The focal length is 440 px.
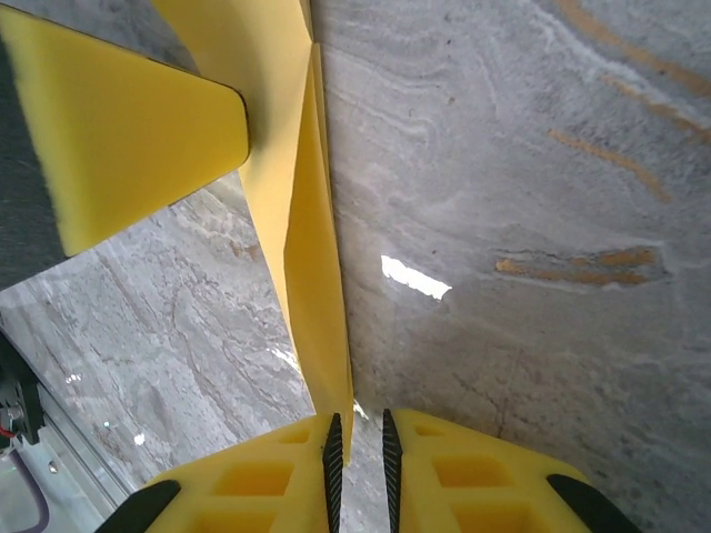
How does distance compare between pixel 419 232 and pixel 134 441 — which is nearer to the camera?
pixel 419 232

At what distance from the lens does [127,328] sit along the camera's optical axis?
181mm

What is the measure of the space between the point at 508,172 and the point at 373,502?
8.8cm

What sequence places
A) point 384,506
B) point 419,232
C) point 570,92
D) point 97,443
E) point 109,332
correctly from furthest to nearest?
point 97,443, point 109,332, point 384,506, point 419,232, point 570,92

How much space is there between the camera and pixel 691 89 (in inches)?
2.08

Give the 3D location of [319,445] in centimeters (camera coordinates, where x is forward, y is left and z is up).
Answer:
(7.4, 0.6, -3.1)

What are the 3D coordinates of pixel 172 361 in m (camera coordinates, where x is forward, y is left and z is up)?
(0.161, 0.069, -0.035)

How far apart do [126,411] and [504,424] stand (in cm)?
19.2

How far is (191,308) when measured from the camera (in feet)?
0.47

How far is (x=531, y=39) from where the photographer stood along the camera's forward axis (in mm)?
62

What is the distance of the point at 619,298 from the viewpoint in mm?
64

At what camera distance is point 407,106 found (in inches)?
3.03

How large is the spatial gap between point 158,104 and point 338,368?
6.5 cm

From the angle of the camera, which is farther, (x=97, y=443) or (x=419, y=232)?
(x=97, y=443)

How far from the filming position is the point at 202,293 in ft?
0.45

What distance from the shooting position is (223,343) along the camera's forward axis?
13.6cm
